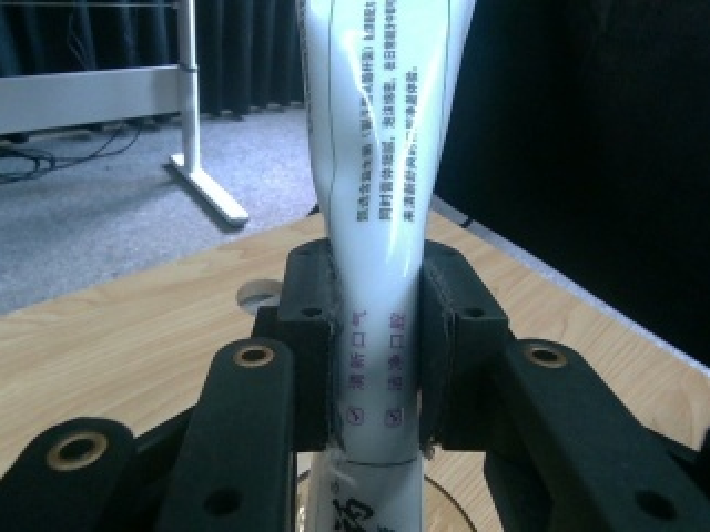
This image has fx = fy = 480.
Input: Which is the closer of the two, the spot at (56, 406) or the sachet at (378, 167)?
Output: The sachet at (378, 167).
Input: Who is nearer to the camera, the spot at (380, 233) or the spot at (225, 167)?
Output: The spot at (380, 233).
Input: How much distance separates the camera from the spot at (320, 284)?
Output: 88 millimeters.
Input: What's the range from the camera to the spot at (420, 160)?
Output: 90 millimeters.
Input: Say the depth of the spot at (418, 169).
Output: 90 millimeters.
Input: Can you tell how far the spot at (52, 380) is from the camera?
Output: 303 millimeters.
